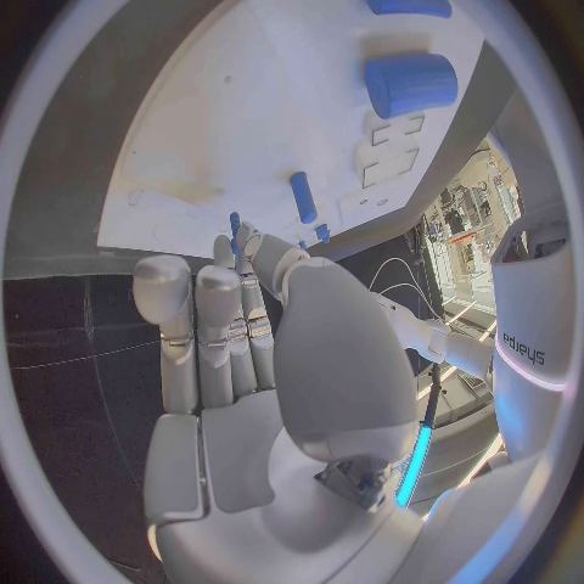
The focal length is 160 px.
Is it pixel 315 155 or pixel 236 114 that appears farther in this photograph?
pixel 315 155

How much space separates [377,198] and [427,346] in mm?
449

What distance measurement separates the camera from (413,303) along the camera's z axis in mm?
641

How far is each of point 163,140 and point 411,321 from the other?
0.61m

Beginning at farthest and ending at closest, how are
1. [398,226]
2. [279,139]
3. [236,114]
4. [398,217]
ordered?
[398,226]
[398,217]
[279,139]
[236,114]

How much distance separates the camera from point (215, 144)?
0.10 meters

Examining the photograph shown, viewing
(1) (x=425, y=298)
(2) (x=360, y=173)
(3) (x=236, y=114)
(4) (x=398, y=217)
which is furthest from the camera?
(1) (x=425, y=298)

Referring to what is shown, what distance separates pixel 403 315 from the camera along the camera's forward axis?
0.42 meters

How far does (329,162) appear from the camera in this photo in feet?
0.49

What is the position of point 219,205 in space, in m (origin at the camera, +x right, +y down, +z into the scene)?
(-0.075, -0.078, 0.167)

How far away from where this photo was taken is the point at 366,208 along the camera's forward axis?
0.27m

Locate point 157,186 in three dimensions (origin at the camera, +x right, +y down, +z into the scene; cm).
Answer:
(-11.6, -7.6, 10.9)

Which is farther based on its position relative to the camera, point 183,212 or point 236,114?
point 183,212

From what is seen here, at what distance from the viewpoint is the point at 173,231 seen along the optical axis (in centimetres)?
17.6

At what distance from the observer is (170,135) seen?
0.08 meters

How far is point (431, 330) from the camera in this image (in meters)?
0.41

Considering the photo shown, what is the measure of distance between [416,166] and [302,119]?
7.64 inches

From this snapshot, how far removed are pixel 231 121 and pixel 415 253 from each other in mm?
872

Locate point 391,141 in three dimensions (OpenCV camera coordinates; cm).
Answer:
(10.3, -11.7, 11.5)

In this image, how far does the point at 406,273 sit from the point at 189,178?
2.809ft

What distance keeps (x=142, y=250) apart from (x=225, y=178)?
15.2 cm

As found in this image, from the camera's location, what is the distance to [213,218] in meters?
0.19

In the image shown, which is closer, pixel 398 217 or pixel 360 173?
pixel 360 173
